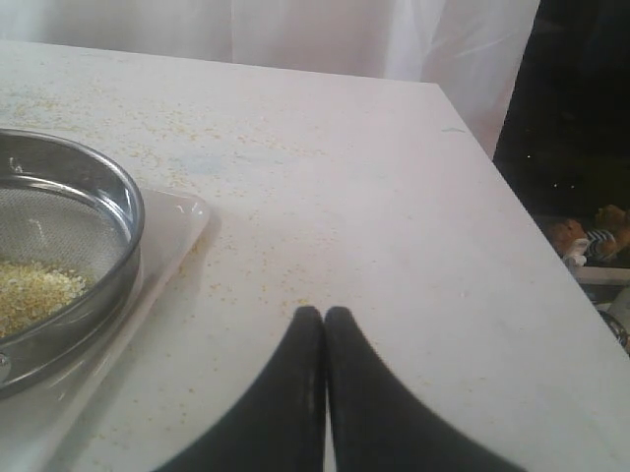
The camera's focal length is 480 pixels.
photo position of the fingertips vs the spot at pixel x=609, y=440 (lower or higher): higher
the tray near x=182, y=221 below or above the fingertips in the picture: above
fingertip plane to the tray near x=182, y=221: 26.5 cm
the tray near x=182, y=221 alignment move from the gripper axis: 10.4 cm to the left and 6.7 cm down
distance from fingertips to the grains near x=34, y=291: 26.4 cm
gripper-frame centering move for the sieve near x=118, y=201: 14.6 cm to the left and 4.4 cm down
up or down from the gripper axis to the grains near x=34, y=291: down
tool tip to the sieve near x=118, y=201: 29.2 cm
